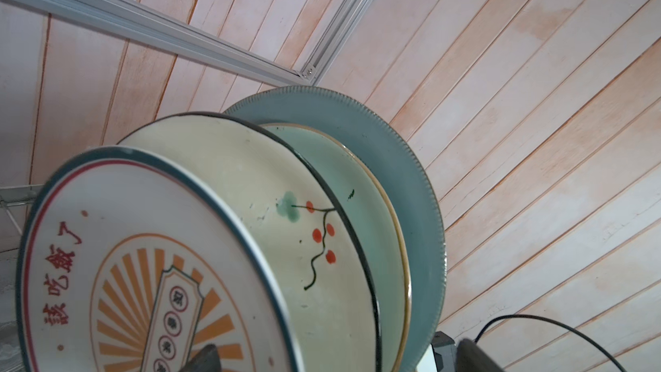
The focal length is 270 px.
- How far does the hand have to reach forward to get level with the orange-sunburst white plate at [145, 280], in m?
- Looking down the gripper's axis, the fingertips are behind the orange-sunburst white plate at [145, 280] by 0.04 m.
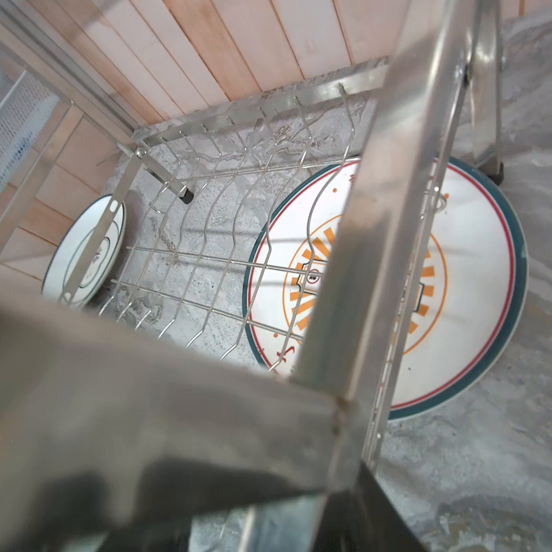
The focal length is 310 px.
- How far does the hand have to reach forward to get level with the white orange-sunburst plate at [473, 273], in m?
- Looking down the gripper's axis, the fingertips are behind the white orange-sunburst plate at [473, 273] by 0.10 m.
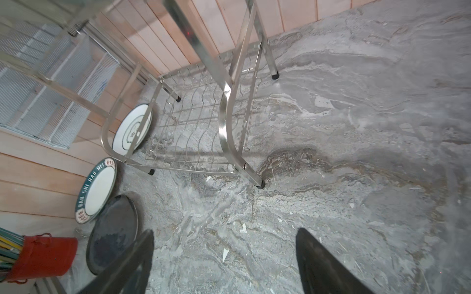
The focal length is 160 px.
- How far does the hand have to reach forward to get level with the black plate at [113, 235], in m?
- Looking down the gripper's axis, the fingertips are behind the black plate at [113, 235] by 0.21 m.
